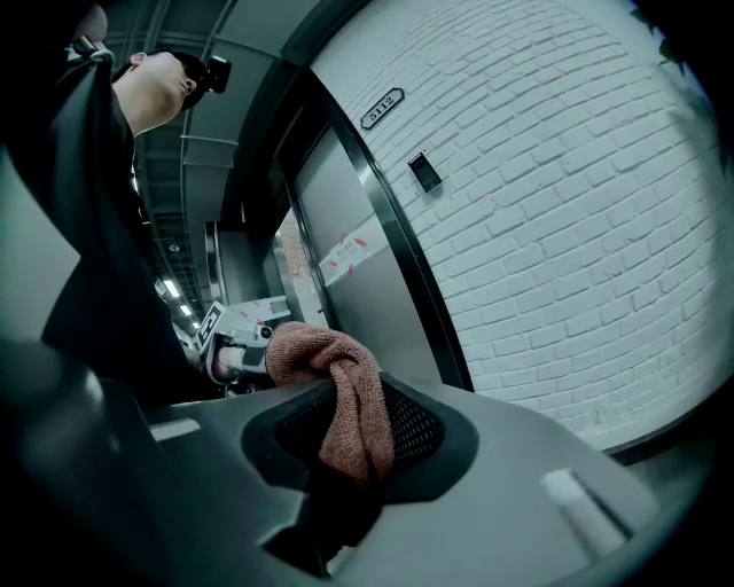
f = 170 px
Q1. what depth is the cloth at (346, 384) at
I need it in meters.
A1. Roughly 0.095 meters.

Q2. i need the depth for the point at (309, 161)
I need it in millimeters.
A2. Roughly 1405 millimeters.

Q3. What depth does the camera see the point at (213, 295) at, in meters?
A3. Roughly 1.500 meters.

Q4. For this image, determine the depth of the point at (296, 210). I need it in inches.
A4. Roughly 60.2 inches.

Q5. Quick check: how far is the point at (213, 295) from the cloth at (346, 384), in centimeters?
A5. Roughly 212.6 centimeters.

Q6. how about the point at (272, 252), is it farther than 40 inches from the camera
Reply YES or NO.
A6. YES.

